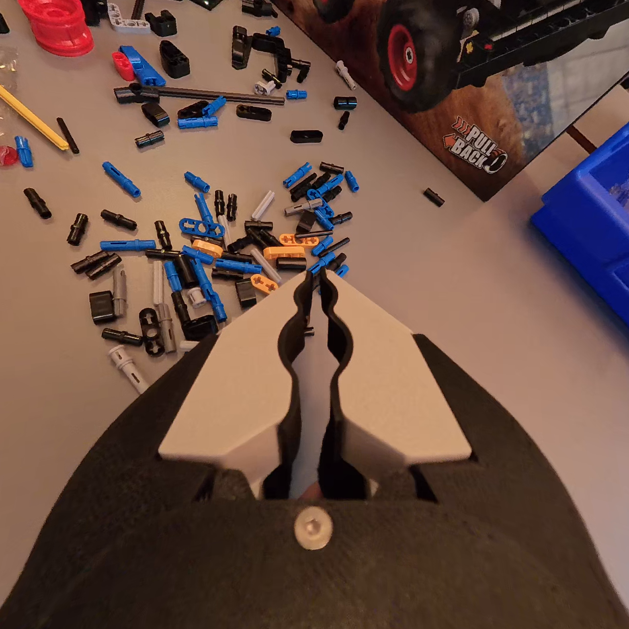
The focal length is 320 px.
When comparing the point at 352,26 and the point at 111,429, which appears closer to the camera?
the point at 111,429

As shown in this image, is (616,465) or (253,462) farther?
(616,465)

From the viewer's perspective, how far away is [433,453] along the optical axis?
6.5 centimetres

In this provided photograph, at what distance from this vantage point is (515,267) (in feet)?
0.750

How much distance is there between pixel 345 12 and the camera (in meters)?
0.229

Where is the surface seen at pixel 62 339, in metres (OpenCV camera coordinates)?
(-0.109, 0.010, 0.142)

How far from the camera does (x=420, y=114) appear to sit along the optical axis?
23.7cm

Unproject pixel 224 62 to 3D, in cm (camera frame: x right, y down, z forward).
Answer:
(-6.4, -18.2, 22.8)

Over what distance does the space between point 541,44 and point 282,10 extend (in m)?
0.208

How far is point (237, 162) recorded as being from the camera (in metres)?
0.200

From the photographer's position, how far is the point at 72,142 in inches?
6.79

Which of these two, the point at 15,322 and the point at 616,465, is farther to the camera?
the point at 616,465

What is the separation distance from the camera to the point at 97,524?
0.055 metres

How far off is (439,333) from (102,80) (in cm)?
25.6

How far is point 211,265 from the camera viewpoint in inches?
6.74

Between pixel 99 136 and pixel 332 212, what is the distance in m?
0.139

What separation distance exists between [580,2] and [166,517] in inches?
10.16
